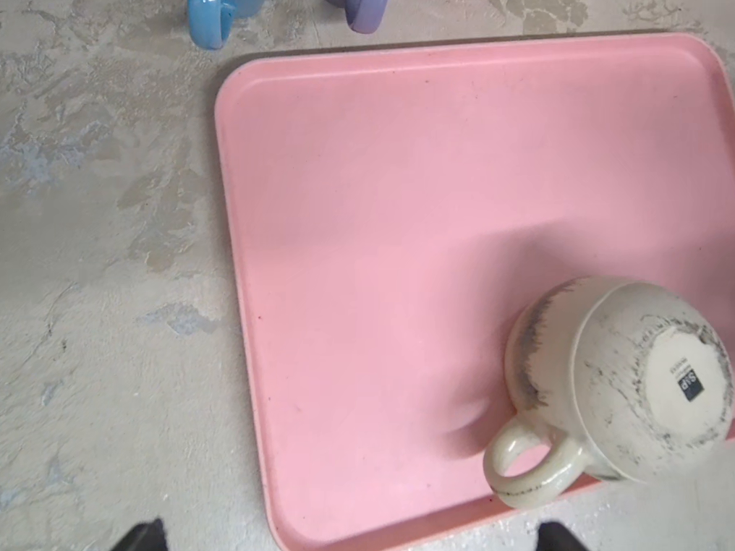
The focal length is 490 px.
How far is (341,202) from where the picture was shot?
29.5cm

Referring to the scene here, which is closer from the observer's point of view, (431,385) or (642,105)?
(431,385)

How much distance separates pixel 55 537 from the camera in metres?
0.249

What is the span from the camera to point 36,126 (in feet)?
0.851

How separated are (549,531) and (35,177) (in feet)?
0.937

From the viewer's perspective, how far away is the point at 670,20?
37.9cm

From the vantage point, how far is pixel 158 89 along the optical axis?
27.7 cm

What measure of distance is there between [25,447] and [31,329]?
55 millimetres

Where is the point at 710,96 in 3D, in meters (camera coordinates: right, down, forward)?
(0.265, -0.131, 0.375)

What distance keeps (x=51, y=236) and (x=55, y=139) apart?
0.051m

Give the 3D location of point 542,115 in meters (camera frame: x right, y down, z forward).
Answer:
(0.122, -0.106, 0.337)

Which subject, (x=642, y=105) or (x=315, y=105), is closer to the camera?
(x=315, y=105)

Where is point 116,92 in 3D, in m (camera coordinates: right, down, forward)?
(-0.147, -0.100, 0.271)

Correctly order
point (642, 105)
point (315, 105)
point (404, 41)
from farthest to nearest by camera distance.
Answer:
point (642, 105), point (404, 41), point (315, 105)

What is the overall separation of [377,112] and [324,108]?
0.034 metres

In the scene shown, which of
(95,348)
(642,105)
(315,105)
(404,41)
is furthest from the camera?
(642,105)

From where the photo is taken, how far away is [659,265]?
348 millimetres

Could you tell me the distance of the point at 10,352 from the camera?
0.249 meters

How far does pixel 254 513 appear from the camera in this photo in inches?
10.71

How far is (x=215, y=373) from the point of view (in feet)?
0.895

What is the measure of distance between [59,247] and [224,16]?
15.0 centimetres

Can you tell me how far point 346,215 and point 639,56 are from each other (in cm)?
26.0

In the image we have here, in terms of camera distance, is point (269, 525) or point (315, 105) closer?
point (269, 525)
